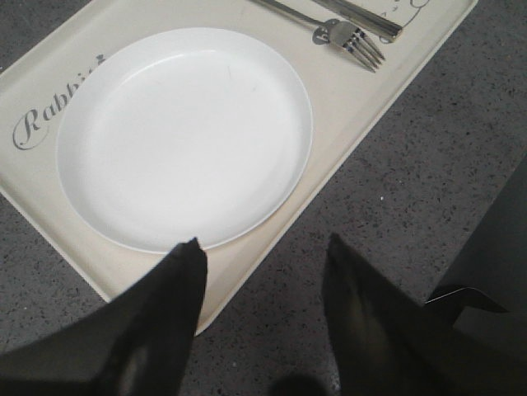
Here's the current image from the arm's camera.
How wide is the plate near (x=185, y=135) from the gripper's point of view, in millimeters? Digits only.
183

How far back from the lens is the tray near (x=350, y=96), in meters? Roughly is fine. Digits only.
0.31

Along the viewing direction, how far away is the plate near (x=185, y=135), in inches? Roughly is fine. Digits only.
12

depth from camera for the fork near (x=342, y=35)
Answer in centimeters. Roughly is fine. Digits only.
33

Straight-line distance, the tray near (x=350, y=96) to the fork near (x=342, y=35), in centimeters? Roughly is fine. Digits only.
6

